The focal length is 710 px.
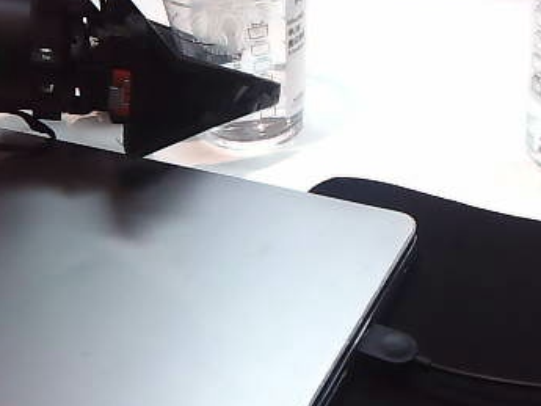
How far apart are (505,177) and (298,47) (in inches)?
5.04

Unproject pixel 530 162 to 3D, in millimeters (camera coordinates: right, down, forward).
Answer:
(137, -22, 368)

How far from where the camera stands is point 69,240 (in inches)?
12.22

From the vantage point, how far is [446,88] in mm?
446

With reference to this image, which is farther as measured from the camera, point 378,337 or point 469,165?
point 469,165

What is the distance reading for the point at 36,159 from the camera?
37.1 cm

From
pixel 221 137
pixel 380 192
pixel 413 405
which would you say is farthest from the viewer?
pixel 221 137

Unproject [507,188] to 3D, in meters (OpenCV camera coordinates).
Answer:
(0.119, -0.007, 0.352)

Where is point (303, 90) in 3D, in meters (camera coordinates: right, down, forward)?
(0.019, -0.063, 0.404)

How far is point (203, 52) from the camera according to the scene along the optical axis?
1.212ft

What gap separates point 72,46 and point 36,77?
0.071 feet

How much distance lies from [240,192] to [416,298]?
9.5 centimetres

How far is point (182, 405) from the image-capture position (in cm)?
23.0

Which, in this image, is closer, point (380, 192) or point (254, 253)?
point (254, 253)

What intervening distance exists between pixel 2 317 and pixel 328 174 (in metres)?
0.176

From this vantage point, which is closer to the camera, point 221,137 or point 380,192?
point 380,192

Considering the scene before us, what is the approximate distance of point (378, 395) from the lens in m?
0.244

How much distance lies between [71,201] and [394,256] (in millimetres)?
153

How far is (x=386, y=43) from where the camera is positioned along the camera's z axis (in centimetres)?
51.0

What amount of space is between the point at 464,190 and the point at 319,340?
146mm

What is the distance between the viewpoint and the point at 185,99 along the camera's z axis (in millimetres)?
345

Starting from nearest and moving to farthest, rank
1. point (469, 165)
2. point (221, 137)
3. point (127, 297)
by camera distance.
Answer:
point (127, 297) < point (469, 165) < point (221, 137)

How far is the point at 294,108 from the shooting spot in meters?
0.400
